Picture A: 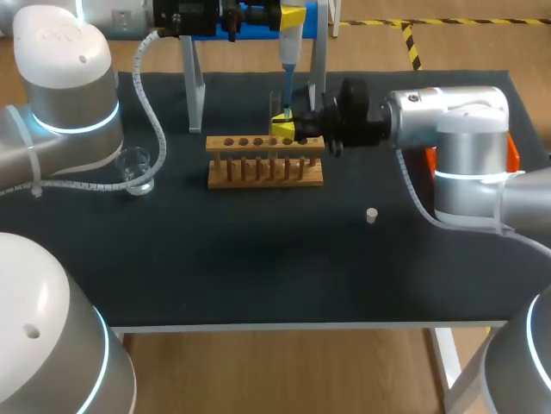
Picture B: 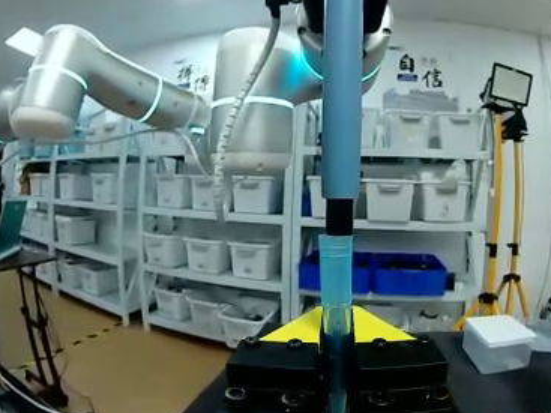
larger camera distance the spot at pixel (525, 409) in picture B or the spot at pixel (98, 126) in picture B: The spot at pixel (98, 126) in picture B
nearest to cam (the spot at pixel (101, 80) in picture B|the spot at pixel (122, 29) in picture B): The spot at pixel (101, 80) in picture B
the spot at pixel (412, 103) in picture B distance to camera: 2.14 metres
